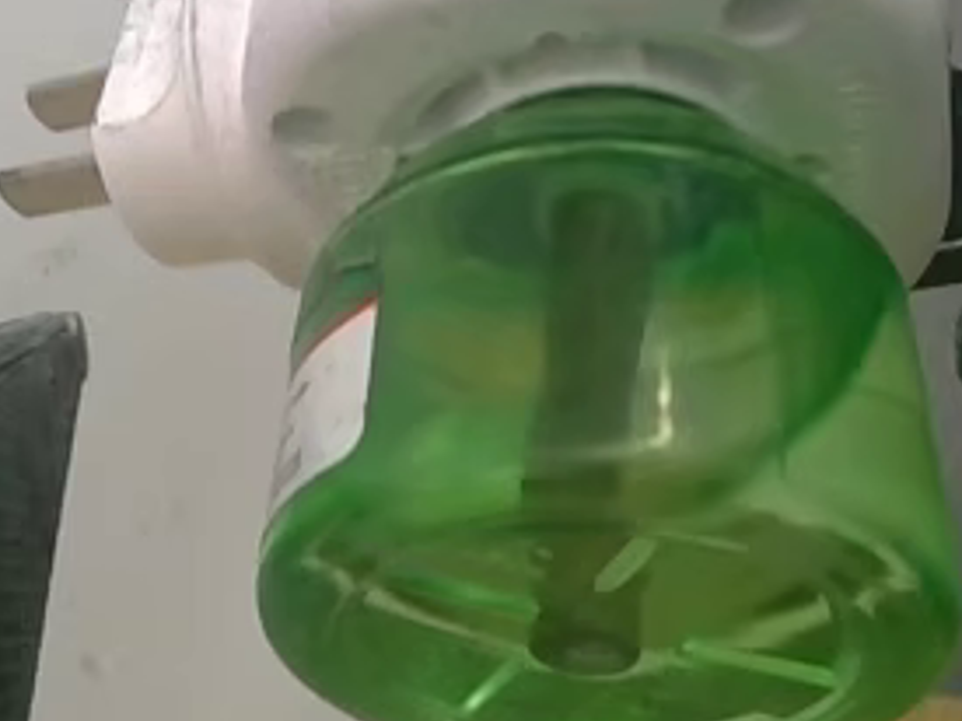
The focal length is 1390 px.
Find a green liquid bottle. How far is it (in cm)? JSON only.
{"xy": [610, 519], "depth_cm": 8.0}
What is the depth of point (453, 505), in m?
0.081
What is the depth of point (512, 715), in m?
0.098
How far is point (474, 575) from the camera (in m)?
0.086
